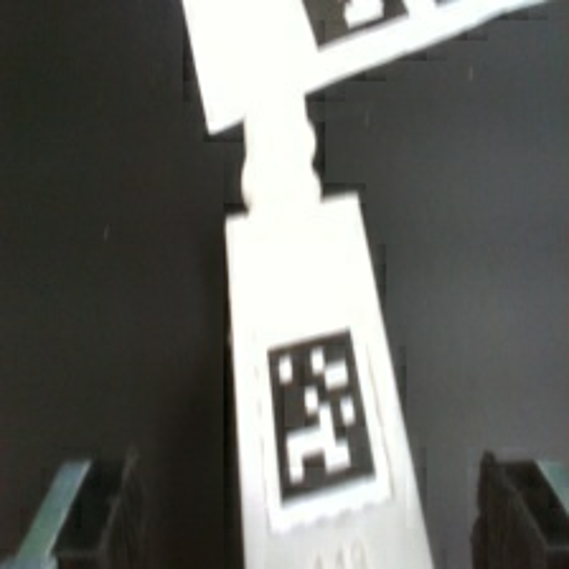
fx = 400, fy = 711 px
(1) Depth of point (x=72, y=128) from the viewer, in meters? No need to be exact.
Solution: 0.16m
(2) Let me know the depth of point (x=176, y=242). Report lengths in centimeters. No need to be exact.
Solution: 14cm
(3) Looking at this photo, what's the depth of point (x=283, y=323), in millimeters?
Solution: 92mm
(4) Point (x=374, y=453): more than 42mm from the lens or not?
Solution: Yes
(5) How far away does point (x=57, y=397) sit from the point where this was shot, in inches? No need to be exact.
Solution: 5in
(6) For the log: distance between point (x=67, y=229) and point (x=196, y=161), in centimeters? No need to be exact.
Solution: 5cm
